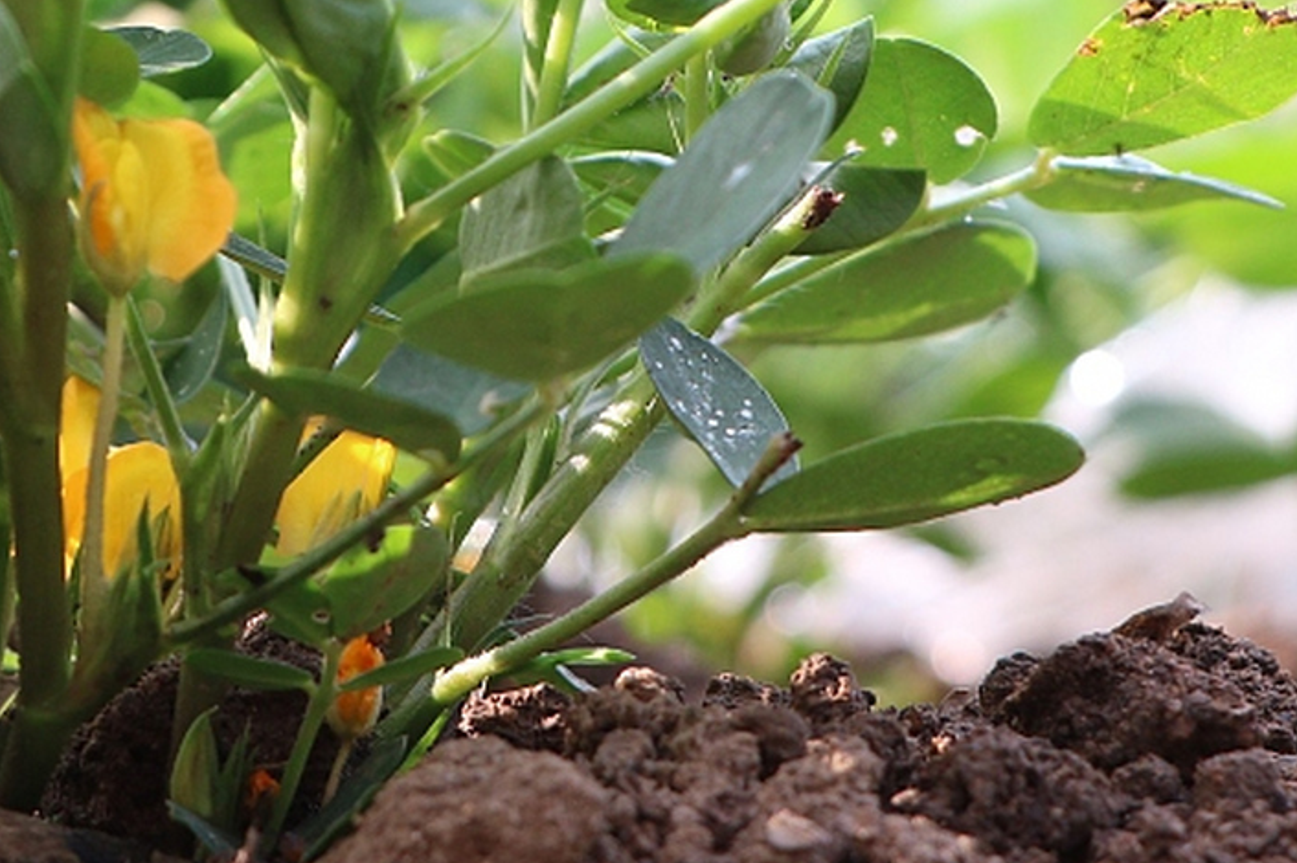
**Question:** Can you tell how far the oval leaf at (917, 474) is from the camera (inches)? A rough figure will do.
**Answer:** 14 inches

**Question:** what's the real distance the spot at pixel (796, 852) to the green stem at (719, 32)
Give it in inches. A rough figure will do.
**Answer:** 3 inches

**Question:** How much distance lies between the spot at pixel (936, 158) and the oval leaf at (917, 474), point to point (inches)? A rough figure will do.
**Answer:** 2 inches

